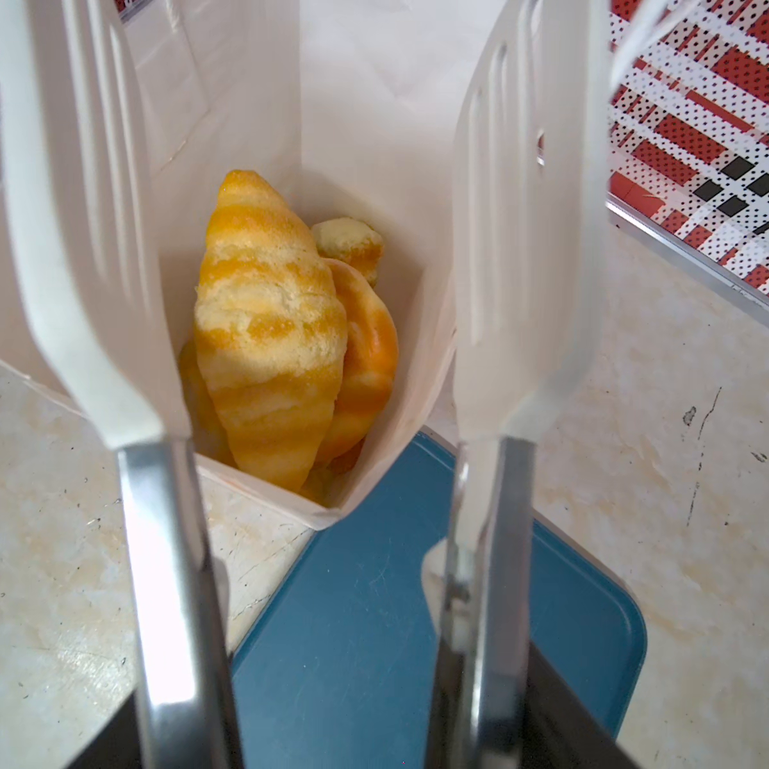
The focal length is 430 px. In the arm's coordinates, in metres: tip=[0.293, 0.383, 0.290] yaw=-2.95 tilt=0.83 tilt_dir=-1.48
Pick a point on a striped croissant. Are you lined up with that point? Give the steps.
Striped croissant: pixel (268, 325)
Spot straight below the gripper: (300, 567)
Offset right in the image ~ -0.021 m
Offset up in the image ~ 0.091 m
Image right, in the arm's axes = (cos(yaw), sin(yaw)) = (cos(-2.95), sin(-2.95)) = (-0.982, -0.190)
Image up, in the arm's axes = (-sin(yaw), cos(yaw)) = (0.190, -0.982)
Move = offset right * image right + offset up * image up = -0.021 * (-0.982, -0.190) + 0.091 * (0.190, -0.982) = (0.038, -0.085) m
Target = tip + move = (0.293, 0.383) + (0.038, -0.085) = (0.331, 0.298) m
Distance to move = sqrt(0.038**2 + (-0.085)**2) = 0.093 m
Lined up (within 0.02 m)? 0.093 >= 0.02, so no
